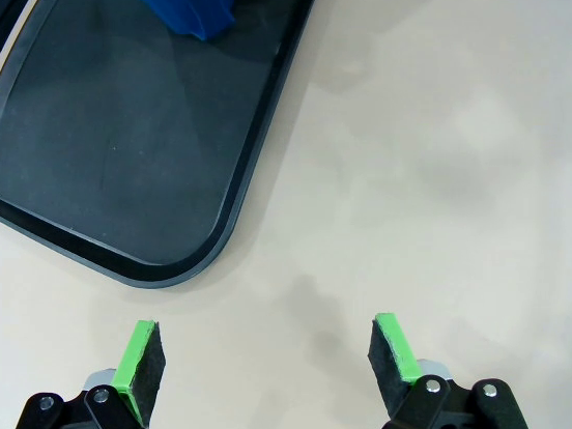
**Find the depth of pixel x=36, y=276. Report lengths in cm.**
~24.7 cm

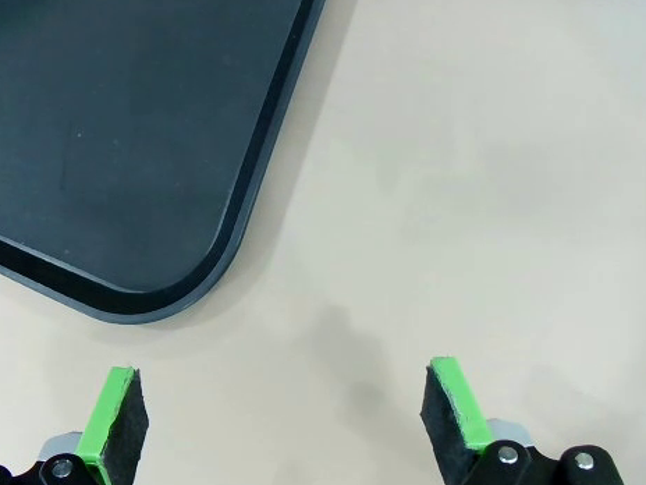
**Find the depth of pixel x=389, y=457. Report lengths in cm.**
~22.2 cm

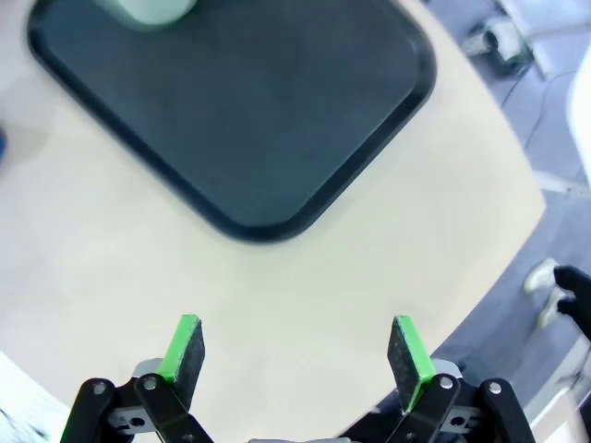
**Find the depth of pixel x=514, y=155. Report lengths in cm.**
~33.6 cm

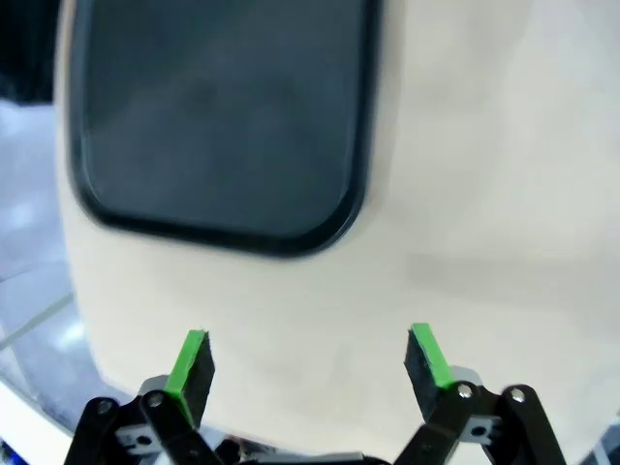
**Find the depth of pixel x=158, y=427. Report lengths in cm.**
~8.0 cm

